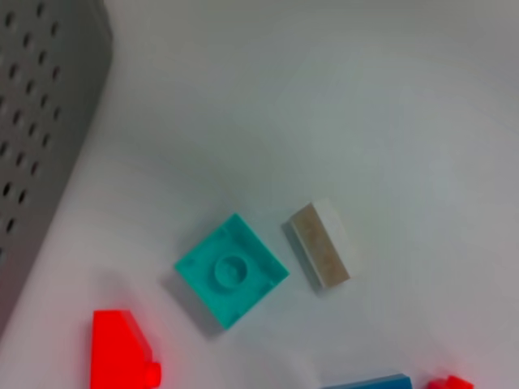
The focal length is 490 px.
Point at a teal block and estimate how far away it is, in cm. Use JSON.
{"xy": [231, 271], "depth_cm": 18.9}
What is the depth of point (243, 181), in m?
0.202
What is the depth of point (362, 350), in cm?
19.0
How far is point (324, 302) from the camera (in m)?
0.193
